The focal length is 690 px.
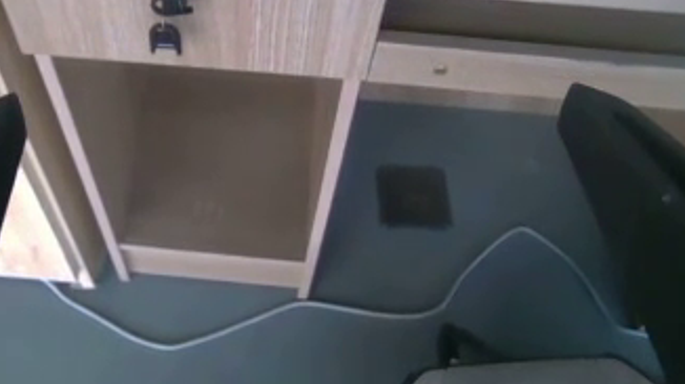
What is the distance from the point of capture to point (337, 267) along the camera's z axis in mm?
1082

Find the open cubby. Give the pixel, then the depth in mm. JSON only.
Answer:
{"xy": [215, 173], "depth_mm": 992}

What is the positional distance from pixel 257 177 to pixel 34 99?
1.386 feet

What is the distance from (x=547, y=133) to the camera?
127.0cm

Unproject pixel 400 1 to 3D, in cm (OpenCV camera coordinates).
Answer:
(4.2, -14.6, 52.9)

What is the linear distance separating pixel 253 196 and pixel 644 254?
882mm

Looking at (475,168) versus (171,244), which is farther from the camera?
(475,168)

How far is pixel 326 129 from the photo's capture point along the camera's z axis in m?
0.73

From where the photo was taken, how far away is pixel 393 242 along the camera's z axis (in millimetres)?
1116

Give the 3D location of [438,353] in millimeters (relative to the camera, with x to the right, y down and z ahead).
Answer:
(132, 232, 1052)

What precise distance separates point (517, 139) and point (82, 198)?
759 millimetres

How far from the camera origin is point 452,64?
0.56m

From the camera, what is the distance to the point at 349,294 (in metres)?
1.06

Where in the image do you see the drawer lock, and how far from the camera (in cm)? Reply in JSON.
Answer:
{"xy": [164, 13], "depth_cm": 46.9}

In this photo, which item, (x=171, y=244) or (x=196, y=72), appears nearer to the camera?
(x=171, y=244)

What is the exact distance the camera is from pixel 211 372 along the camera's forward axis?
3.210 ft

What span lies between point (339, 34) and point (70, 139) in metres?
0.32

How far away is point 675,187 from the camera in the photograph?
4.55 inches
